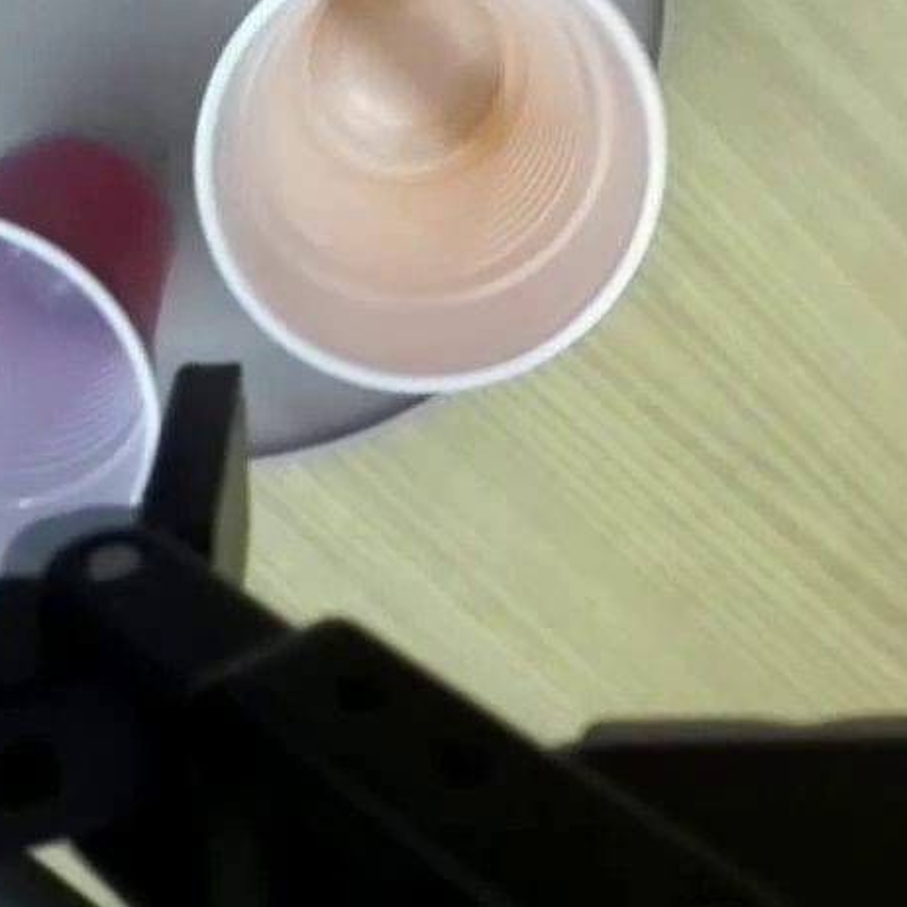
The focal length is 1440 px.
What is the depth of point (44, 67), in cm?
39.8
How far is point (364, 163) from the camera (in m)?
0.386
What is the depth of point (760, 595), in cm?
44.6
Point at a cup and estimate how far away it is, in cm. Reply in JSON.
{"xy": [432, 112], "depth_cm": 39.6}
